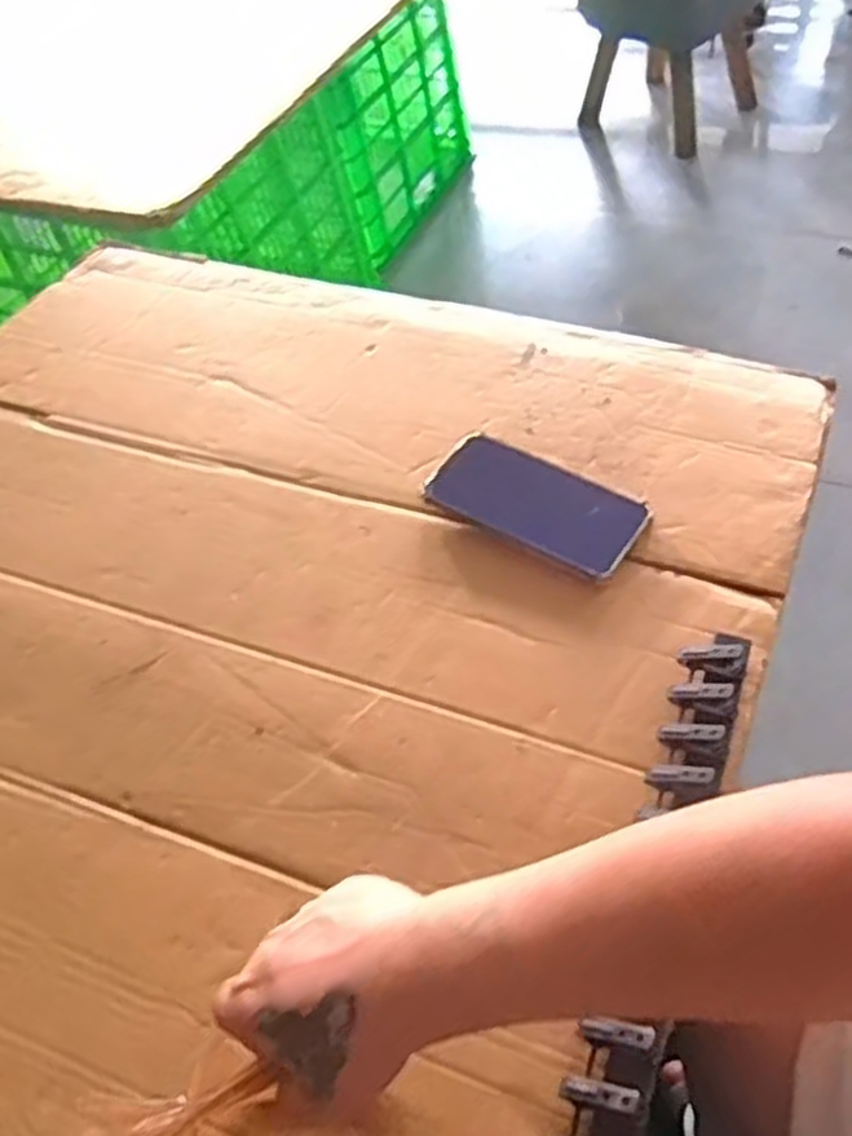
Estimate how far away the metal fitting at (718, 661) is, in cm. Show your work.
Edge pixels: (677, 658), (749, 658)
Actual size parallel to the image plane ~ 4.5 cm
Size in pixels = 749 - 677 = 72 px
Focal length ~ 930 px
Depth = focal length * actual size / size in pixels = 930 * 4.5 / 72 = 58.1 cm
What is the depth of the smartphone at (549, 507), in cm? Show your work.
Edge pixels: (439, 465), (632, 549)
Actual size parallel to the image plane ~ 15.2 cm
Size in pixels = sqrt((632 - 439)**2 + (549 - 465)**2) = 210 px
Depth = focal length * actual size / size in pixels = 930 * 15.2 / 210 = 67.3 cm
